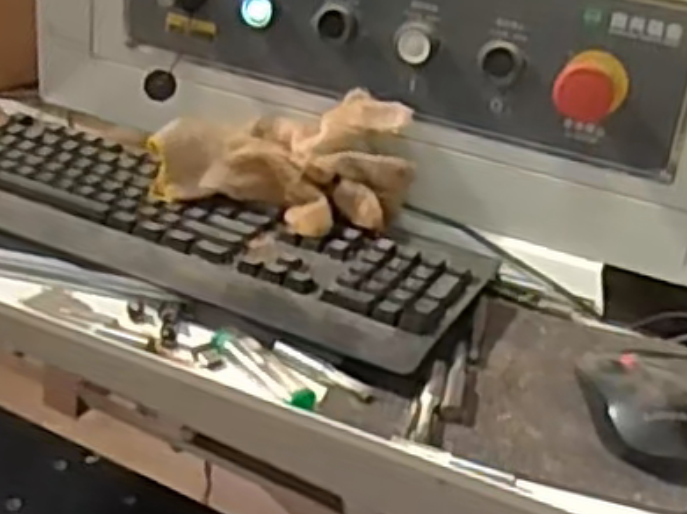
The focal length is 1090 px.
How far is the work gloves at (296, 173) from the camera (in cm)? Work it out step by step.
Endpoints: (153, 190), (413, 168)
True size ≈ 19.5 cm
Size in pixels = √((413 - 153)² + (190 - 168)²) = 261 px
Distance = focal length × true size / size in pixels = 1090 × 19.5 / 261 = 81.4 cm
